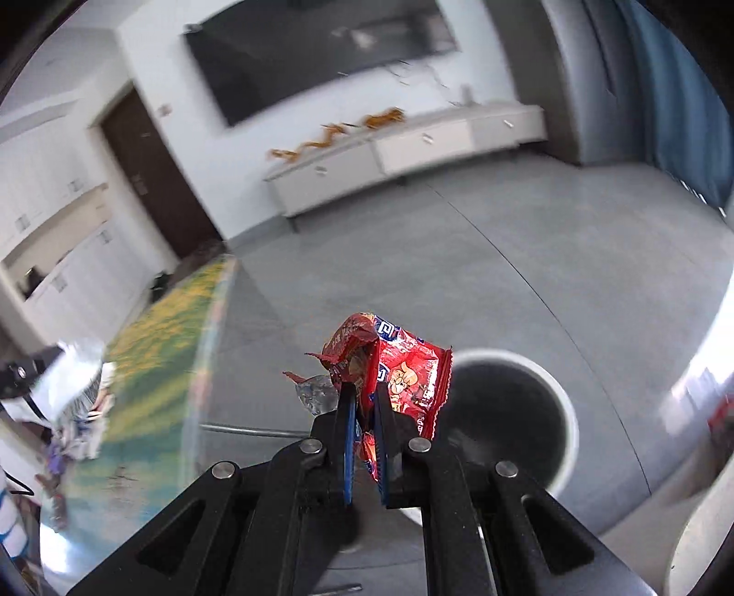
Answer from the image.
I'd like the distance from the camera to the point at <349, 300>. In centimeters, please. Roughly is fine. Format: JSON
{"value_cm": 101}
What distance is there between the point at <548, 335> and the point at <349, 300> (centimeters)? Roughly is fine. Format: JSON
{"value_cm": 67}
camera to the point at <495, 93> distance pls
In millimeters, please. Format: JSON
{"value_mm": 1350}
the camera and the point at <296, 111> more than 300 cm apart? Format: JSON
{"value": false}
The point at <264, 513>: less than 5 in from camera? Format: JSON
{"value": true}
